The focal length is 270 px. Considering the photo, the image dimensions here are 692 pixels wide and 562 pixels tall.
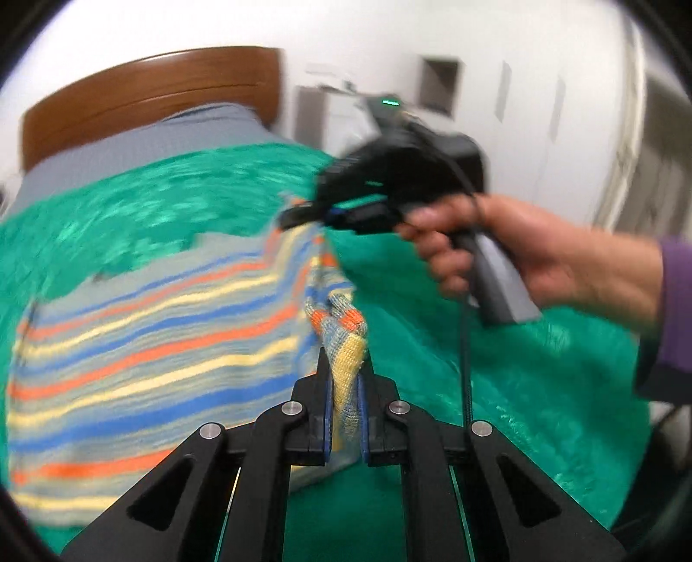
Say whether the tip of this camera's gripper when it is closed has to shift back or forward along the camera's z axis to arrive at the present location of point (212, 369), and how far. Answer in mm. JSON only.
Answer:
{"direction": "forward", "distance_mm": 24}

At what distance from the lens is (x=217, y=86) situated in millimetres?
1094

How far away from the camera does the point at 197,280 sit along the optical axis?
225 millimetres

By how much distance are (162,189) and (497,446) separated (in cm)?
61.9

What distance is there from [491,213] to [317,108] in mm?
1573

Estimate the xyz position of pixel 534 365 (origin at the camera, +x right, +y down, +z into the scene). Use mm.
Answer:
(176, 71, 193)

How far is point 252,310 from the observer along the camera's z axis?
8.03 inches

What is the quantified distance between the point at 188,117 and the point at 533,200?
2.10 m

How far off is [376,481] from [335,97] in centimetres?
161.6

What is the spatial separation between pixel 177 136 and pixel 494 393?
1.37m

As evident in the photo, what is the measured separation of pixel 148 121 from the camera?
955 mm

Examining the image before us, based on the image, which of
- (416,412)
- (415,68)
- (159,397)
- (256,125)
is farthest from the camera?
(415,68)

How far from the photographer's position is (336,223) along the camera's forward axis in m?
0.24

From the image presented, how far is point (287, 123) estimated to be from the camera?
1594mm

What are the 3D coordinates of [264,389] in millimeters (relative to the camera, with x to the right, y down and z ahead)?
(-48, 62, 152)

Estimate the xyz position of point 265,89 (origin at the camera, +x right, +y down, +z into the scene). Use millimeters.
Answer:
(-475, -1213, 1260)

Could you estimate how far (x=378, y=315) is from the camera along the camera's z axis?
0.24 meters

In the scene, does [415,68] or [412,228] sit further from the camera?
[415,68]

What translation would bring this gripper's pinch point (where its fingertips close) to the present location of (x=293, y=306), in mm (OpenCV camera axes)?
(-38, -20, 74)

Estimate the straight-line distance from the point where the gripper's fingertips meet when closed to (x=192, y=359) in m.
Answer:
0.11

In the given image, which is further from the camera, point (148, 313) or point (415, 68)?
point (415, 68)

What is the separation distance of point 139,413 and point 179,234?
0.807 feet

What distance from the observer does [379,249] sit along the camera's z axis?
323 mm

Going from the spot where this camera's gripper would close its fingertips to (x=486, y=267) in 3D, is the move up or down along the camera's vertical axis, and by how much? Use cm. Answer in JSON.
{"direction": "up", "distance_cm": 4.8}

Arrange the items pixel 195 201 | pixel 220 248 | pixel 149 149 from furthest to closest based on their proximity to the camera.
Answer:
pixel 149 149 > pixel 195 201 > pixel 220 248

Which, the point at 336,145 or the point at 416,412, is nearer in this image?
the point at 416,412

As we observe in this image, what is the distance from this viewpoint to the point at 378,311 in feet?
0.80
